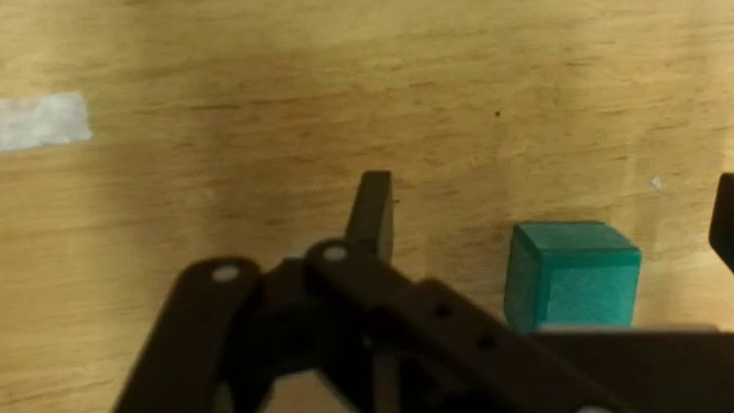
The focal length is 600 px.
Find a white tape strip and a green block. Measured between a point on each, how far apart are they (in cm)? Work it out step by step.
White tape strip: at (10, 125), depth ≈ 14.9 cm
Green block: at (589, 287), depth ≈ 17.5 cm
Gap in the image plane ≈ 15.7 cm
Depth gap = 17.5 − 14.9 = 2.6 cm
Straight-line distance = √(gap in the image plane² + depth gap²) = √(15.7² + 2.6²) = 15.9 cm
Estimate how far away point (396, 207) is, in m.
0.180
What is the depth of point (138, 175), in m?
0.160
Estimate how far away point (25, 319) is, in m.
0.162
